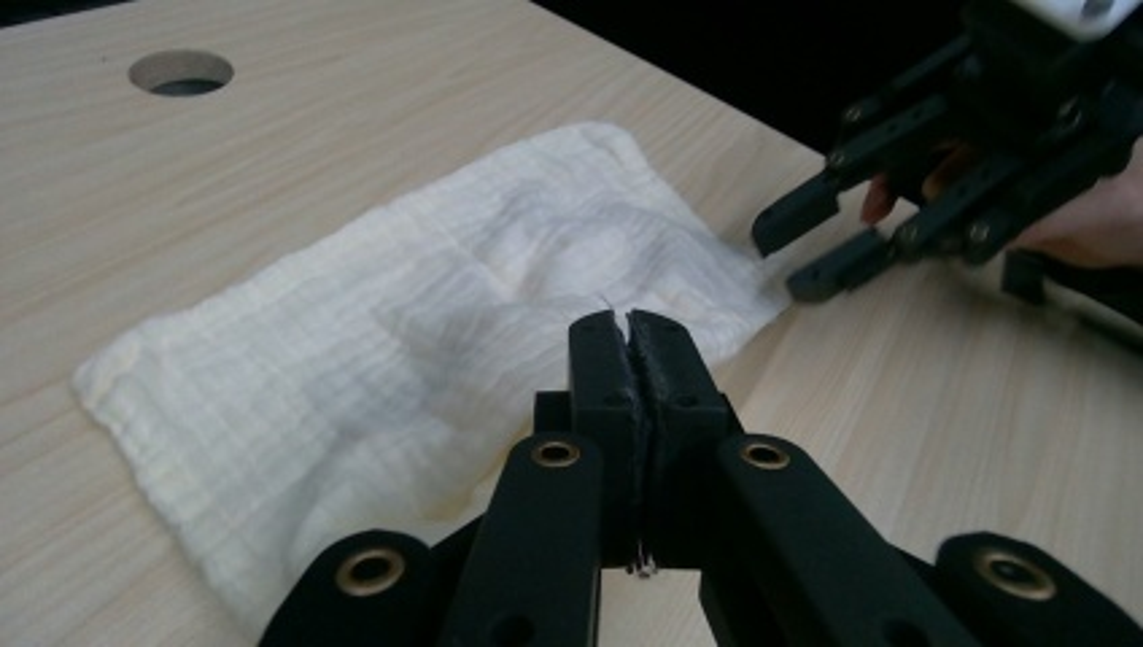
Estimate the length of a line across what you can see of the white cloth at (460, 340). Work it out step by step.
Real span ≈ 26.7 cm
Edges: (153, 503), (694, 217)
Apparent span = √((694 − 153)² + (503 − 217)²) = 612 px
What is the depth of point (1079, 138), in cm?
20.5
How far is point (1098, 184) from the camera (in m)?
0.232
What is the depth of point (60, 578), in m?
0.164
